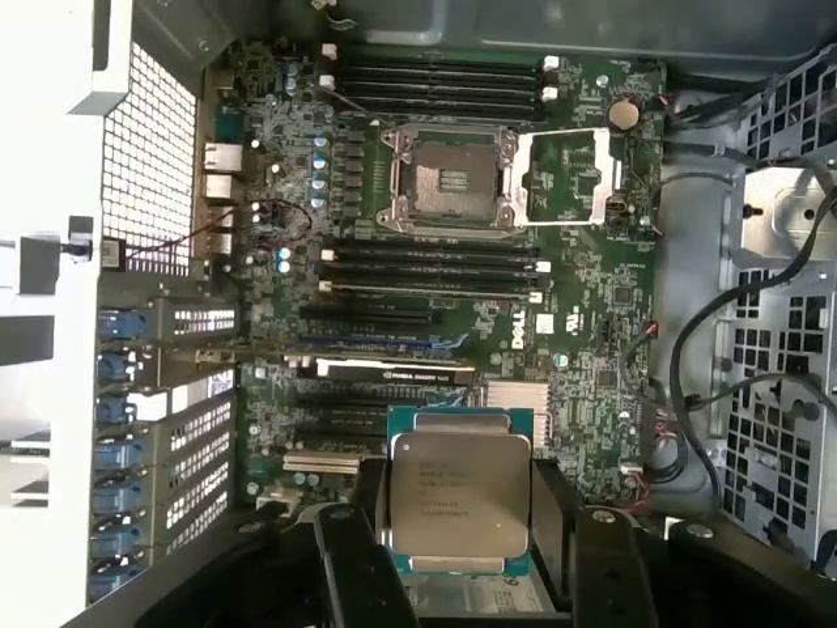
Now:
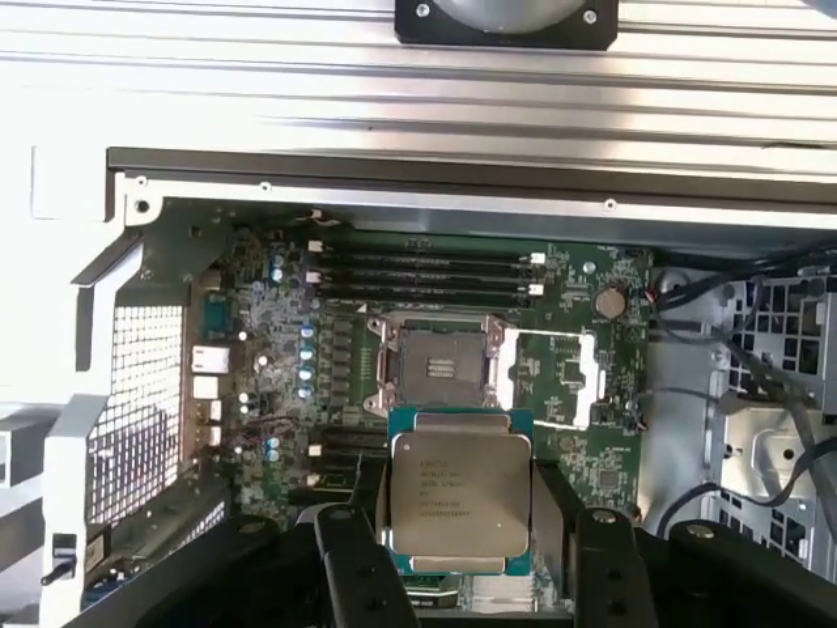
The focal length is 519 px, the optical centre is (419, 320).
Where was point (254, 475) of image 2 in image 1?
[264, 292]
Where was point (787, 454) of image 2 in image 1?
[808, 214]
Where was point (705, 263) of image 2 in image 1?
[718, 85]
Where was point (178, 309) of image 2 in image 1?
[191, 98]
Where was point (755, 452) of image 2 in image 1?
[775, 212]
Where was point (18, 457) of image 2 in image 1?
[28, 269]
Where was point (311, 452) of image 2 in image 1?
[324, 256]
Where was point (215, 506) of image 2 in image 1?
[224, 309]
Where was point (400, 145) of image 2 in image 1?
out of view
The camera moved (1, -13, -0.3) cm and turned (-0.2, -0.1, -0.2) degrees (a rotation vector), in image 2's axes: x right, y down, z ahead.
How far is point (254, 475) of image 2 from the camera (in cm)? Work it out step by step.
In image 1: (264, 292)
Lens distortion: small
Corrected for the turn = (264, 292) rotated by (0.2, 0.1, 0.2) degrees = (265, 290)
Parallax in y = 290 - 475 = -185 px
Pixels from centre = 290 - 320 = -30 px
Depth = (focal length * move down - pixels from centre * move ahead) / parallax = (519 * (-13) - (-30) * (-0.3)) / (-185) = (-6747 - 9) / (-185) = -6756 / (-185) = 36.5 cm
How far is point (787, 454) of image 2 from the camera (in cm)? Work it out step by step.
In image 1: (808, 214)
Lens distortion: small
Corrected for the turn = (808, 214) rotated by (0.2, 0.1, 0.2) degrees = (810, 213)
Parallax in y = 213 - 454 = -241 px
Pixels from centre = 213 - 320 = -107 px
Depth = (focal length * move down - pixels from centre * move ahead) / parallax = (519 * (-13) - (-107) * (-0.3)) / (-241) = (-6747 - 32.1) / (-241) = -6779.1 / (-241) = 28.1 cm
